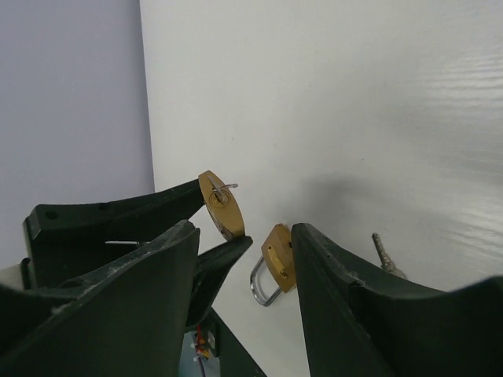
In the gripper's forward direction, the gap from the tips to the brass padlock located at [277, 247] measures 7.1 centimeters.
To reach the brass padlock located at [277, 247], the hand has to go right.
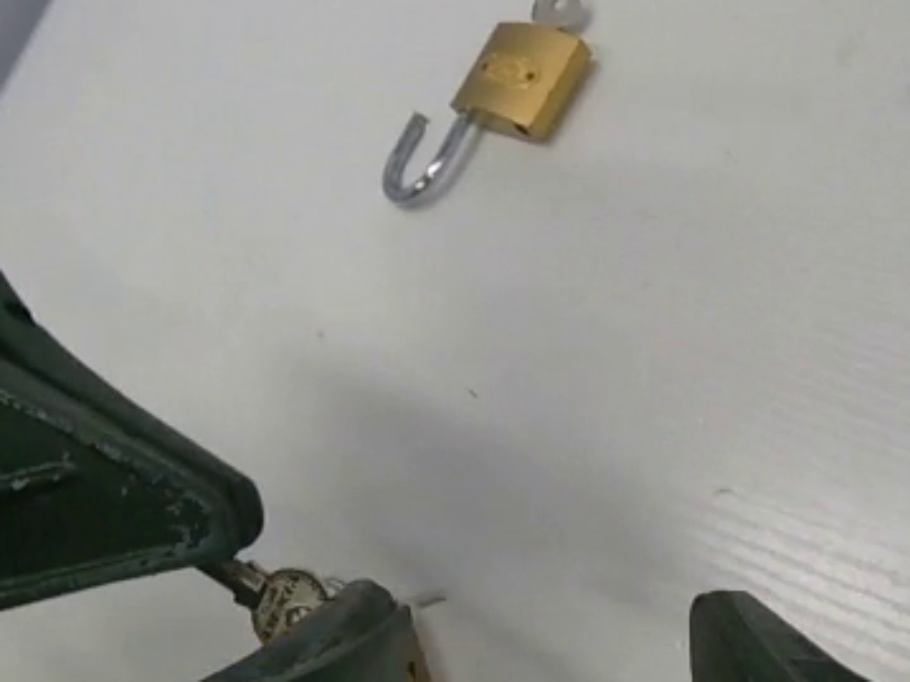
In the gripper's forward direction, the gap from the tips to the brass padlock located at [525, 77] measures 27.9 centimeters.
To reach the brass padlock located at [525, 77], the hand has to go left.
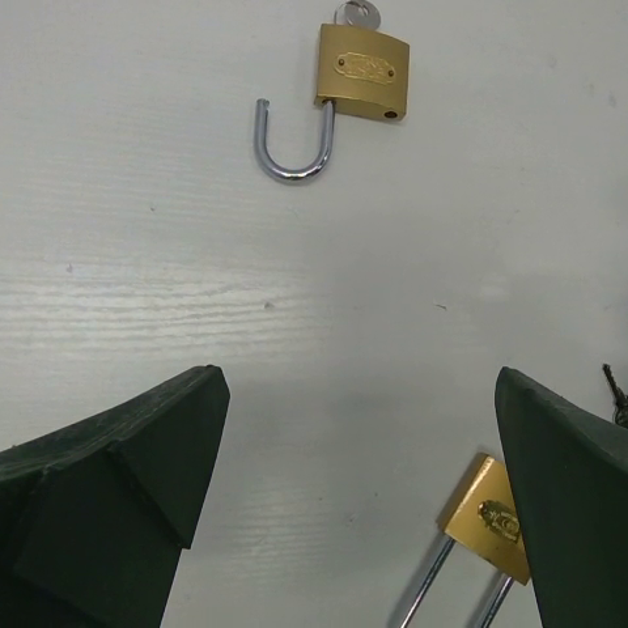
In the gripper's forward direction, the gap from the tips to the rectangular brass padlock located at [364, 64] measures 18.1 centimeters.
